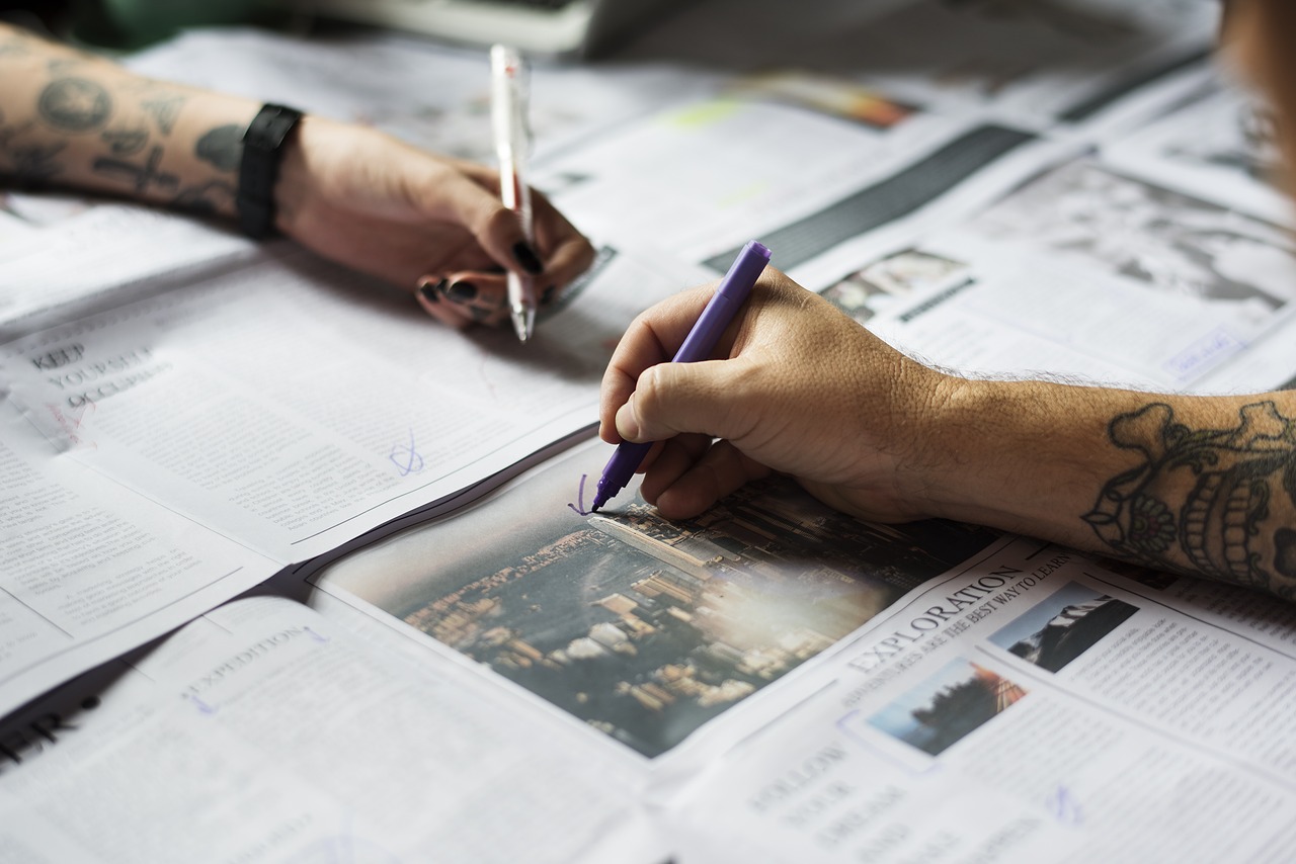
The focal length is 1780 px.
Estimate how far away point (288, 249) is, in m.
0.856
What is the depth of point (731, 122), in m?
0.990
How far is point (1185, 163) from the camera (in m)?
0.933
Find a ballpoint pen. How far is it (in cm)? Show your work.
Location: (513, 170)
Edge pixels: (505, 46), (523, 341)
Apparent size = sqrt((523 - 505)**2 + (341 - 46)**2) = 296 px
True size ~ 13.5 cm
Depth = focal length * true size / apparent size = 1780 * 13.5 / 296 = 81.2 cm
